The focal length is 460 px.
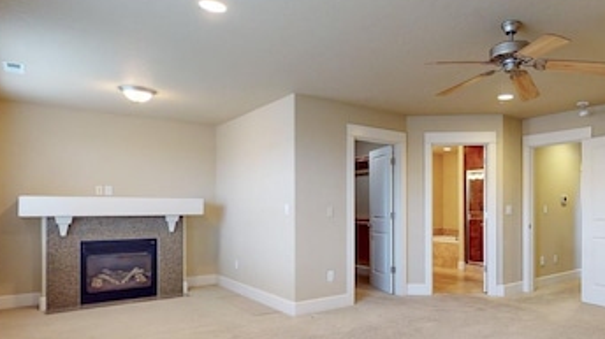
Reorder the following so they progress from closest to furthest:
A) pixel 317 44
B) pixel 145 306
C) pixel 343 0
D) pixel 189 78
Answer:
pixel 343 0 < pixel 317 44 < pixel 189 78 < pixel 145 306

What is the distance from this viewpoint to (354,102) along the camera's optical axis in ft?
17.7

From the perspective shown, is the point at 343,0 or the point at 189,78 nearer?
the point at 343,0

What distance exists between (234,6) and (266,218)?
3054mm

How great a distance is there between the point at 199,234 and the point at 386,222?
9.10 feet

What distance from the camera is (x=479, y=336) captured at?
3763 millimetres

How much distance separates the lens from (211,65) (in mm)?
4308

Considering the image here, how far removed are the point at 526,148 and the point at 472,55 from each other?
2.86 meters

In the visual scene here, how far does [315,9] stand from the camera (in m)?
3.00

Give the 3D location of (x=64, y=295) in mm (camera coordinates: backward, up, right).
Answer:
(-5869, -1482, -2635)

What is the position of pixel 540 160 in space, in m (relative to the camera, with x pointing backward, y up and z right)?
(-6.03, 0.14, 3.38)

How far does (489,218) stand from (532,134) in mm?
1287

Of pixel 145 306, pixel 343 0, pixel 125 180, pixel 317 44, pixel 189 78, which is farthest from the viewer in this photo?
pixel 125 180

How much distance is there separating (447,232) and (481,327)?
5.89m

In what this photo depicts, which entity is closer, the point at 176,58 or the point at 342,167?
the point at 176,58

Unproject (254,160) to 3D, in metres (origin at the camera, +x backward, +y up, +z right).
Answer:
(-6.08, 0.09, -0.54)

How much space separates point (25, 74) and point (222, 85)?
5.71 feet

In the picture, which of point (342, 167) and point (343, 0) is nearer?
point (343, 0)

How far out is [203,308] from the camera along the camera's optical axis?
17.9 feet

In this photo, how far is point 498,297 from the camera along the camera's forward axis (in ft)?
17.3

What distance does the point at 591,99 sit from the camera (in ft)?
15.3

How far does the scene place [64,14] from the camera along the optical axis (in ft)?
11.2

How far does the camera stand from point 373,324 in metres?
4.36
